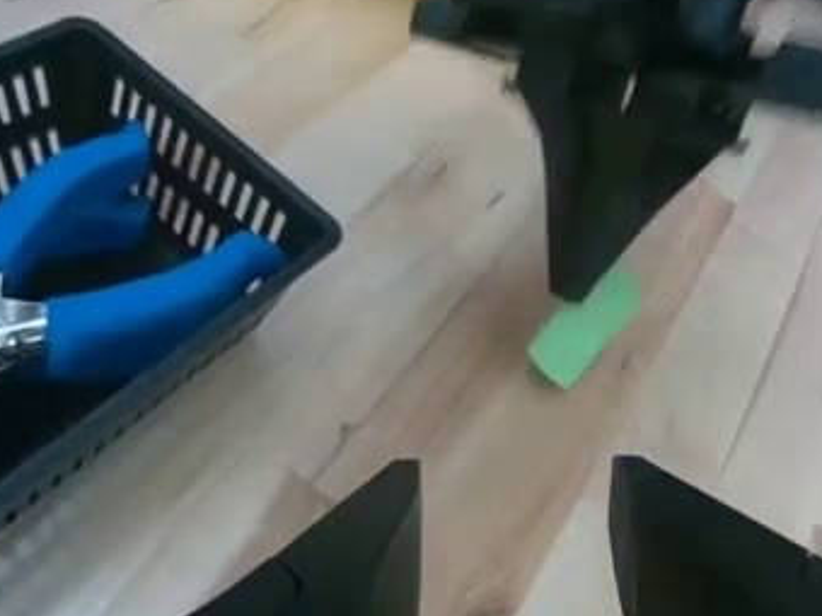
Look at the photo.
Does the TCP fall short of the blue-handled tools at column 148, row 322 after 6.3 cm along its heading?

Yes

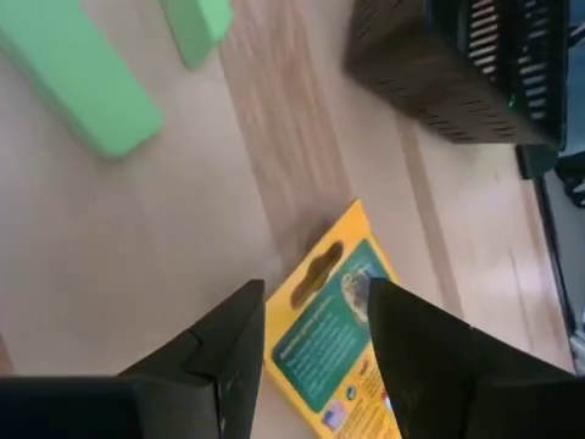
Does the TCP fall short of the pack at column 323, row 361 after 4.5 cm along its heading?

No

